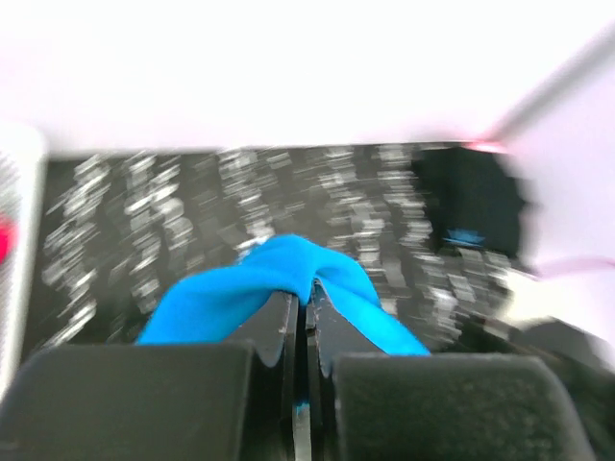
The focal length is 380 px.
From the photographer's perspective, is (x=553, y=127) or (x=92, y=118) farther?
(x=553, y=127)

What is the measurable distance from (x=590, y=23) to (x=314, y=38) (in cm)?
48.8

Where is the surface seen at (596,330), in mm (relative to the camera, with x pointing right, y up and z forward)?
(593, -200, 764)

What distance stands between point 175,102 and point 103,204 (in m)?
0.190

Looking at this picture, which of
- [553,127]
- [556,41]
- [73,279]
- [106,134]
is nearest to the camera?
[73,279]

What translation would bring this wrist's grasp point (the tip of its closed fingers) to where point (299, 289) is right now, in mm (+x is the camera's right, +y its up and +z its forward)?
(-1, 1, -29)

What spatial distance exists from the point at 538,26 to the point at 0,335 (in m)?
0.892

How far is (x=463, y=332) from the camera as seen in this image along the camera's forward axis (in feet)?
1.520

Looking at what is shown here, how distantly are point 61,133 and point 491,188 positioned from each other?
78.1 centimetres

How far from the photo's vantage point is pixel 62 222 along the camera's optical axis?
539 millimetres

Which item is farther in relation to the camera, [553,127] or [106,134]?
[553,127]

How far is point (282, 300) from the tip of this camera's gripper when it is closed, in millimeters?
39

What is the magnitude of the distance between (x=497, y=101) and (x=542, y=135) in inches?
5.57

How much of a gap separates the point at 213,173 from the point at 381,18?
353mm

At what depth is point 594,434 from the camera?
0.325 metres

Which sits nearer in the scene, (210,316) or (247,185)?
(210,316)

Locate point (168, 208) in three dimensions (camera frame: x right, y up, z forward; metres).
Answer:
(-0.224, 0.040, 0.597)

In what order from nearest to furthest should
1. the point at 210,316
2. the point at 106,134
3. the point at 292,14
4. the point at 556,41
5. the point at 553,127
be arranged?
1. the point at 210,316
2. the point at 292,14
3. the point at 106,134
4. the point at 556,41
5. the point at 553,127

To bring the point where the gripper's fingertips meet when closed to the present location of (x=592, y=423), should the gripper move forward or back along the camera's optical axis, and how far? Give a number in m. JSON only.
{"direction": "forward", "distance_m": 0.177}

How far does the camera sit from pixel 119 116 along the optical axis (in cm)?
55.1

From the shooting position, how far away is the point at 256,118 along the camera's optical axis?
2.106ft

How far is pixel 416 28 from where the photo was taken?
538 millimetres

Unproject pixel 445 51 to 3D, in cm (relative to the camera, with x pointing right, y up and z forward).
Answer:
(22.0, 29.5, 60.0)

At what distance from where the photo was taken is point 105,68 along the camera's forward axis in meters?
0.466

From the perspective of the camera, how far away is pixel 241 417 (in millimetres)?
36

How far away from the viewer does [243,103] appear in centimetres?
59.7

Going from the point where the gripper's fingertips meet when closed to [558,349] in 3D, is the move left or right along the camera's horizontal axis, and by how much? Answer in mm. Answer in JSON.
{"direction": "right", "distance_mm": 223}
